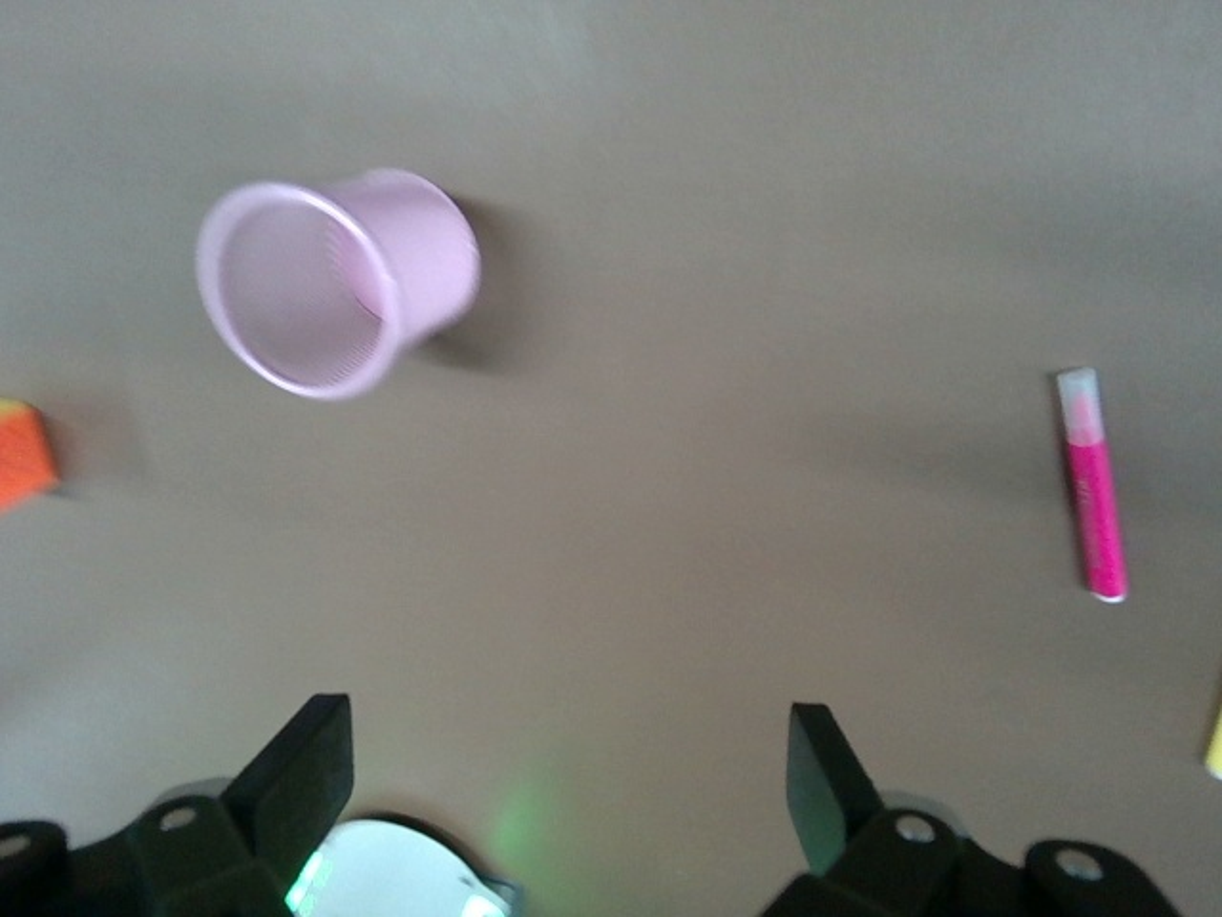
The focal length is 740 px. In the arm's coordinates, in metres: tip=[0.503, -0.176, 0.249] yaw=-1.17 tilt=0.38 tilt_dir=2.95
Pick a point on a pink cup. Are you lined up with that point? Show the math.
Pink cup: at (335, 285)
Going straight down, the gripper lands at: (701, 398)
Offset right in the picture ≈ -0.195 m
Offset up in the picture ≈ 0.059 m
Picture right, in the arm's axes = (cos(yaw), sin(yaw)) = (cos(-1.17), sin(-1.17)) = (0.390, -0.921)
Picture up, in the arm's axes = (-sin(yaw), cos(yaw)) = (0.921, 0.390)
Move = offset right · picture right + offset up · picture up = -0.195 · (0.390, -0.921) + 0.059 · (0.921, 0.390) = (-0.022, 0.203) m
New position = tip + move = (0.503, -0.176) + (-0.022, 0.203) = (0.481, 0.027) m
Length of the move = √((-0.022)² + 0.203²) = 0.204 m
Lined up (within 0.02 m)? 0.204 ≥ 0.02, so no
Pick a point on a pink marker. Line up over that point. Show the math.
Pink marker: at (1096, 488)
Going straight down, the gripper lands at: (701, 398)
Offset right in the picture ≈ 0.199 m
Offset up in the picture ≈ -0.035 m
Picture right, in the arm's axes = (cos(yaw), sin(yaw)) = (cos(-1.17), sin(-1.17)) = (0.390, -0.921)
Picture up, in the arm's axes = (-sin(yaw), cos(yaw)) = (0.921, 0.390)
Move = offset right · picture right + offset up · picture up = 0.199 · (0.390, -0.921) + (-0.035) · (0.921, 0.390) = (0.045, -0.197) m
New position = tip + move = (0.503, -0.176) + (0.045, -0.197) = (0.548, -0.373) m
Length of the move = √(0.045² + (-0.197)²) = 0.202 m
Lined up before the move (within 0.02 m)? 0.202 ≥ 0.02, so no
